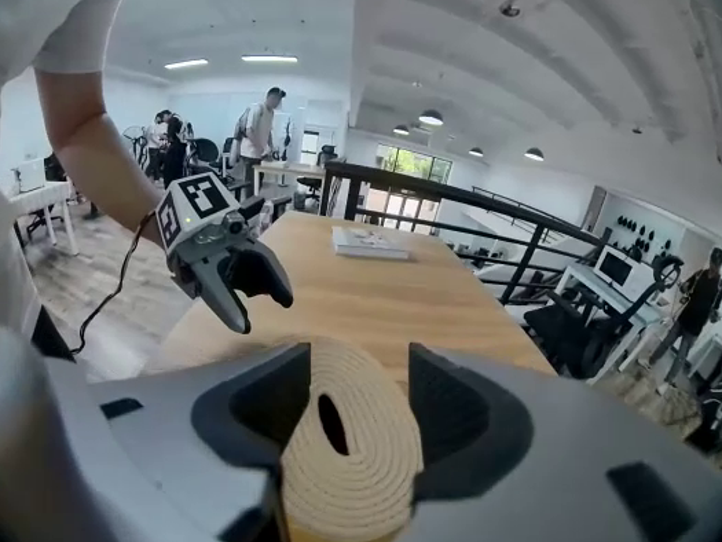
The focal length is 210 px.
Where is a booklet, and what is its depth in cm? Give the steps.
Position in the image: (370, 244)
Endpoints: (331, 240), (401, 245)
Apparent size = √((401 - 331)² + (245 - 240)²) = 70 px
Real size ≈ 25.2 cm
Depth = focal length · real size / apparent size = 210 · 25.2 / 70 = 75.6 cm
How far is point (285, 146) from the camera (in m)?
4.820
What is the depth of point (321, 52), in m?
3.787
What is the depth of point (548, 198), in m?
4.695
